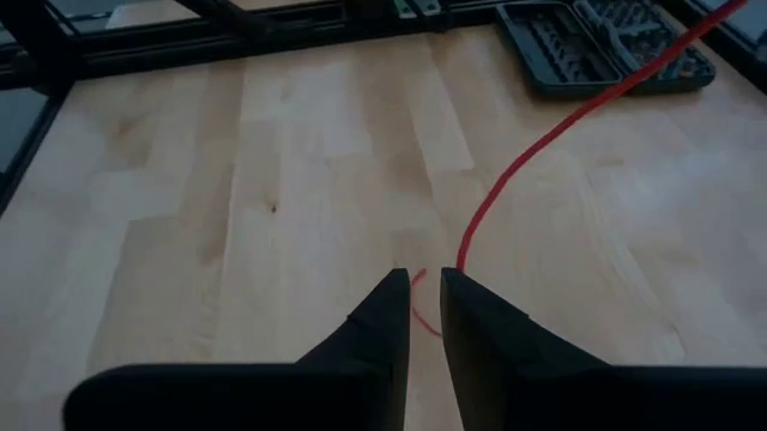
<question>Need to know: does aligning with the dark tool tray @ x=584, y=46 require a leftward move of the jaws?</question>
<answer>no</answer>
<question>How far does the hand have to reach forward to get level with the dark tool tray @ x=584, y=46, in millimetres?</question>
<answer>Something like 358 mm.</answer>
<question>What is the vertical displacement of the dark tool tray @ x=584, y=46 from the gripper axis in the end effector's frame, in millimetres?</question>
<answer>82 mm up in the tool frame.</answer>
